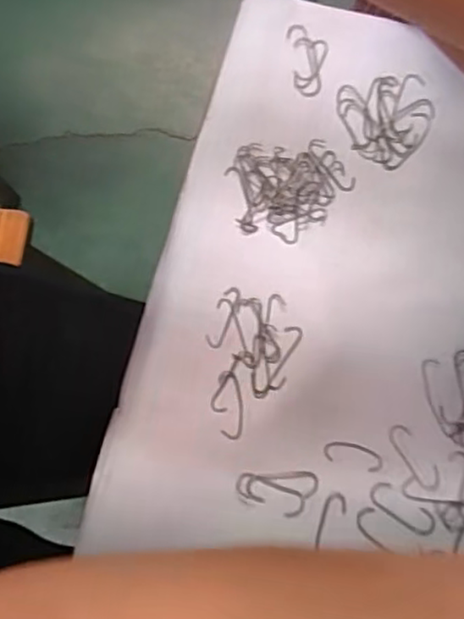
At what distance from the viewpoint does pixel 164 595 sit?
0.27m

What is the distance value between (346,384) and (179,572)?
178mm

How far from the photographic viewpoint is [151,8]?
135.3cm

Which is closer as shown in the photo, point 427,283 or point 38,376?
point 427,283

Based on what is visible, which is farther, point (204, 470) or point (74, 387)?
point (74, 387)

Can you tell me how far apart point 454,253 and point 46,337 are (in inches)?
12.58

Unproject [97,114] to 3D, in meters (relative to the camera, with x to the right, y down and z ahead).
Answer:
(-0.269, -0.391, 1.304)

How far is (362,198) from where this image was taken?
44.0cm

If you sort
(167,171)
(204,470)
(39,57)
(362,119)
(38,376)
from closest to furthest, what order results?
(204,470), (362,119), (38,376), (167,171), (39,57)

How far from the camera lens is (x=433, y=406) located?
1.362 ft

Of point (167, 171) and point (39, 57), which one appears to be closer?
point (167, 171)

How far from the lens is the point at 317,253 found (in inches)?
17.06

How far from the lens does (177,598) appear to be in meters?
0.27

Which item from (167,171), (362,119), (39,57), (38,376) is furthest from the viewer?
(39,57)

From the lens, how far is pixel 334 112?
0.45 meters

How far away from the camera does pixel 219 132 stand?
44.5 cm

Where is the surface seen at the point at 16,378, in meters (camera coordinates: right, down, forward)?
(-0.169, 0.054, 0.526)

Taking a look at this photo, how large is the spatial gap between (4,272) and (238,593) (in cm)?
36.0

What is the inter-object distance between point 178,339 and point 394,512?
167 mm

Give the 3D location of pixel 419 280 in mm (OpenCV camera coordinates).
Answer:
(121, -19, 427)

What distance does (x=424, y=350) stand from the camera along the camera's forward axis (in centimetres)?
41.9

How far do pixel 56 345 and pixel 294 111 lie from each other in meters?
0.26

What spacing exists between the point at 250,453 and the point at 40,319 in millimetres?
223
